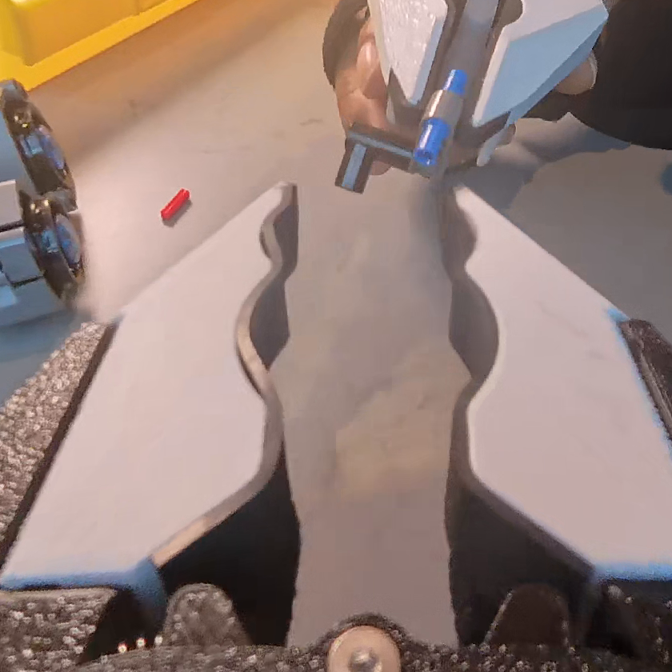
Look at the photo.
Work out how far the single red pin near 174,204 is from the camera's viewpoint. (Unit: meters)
About 0.252 m from the camera.
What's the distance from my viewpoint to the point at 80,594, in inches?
Looks like 2.6 in.
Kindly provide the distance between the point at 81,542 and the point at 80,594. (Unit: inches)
Around 0.2 in.
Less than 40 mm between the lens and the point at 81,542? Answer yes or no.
no
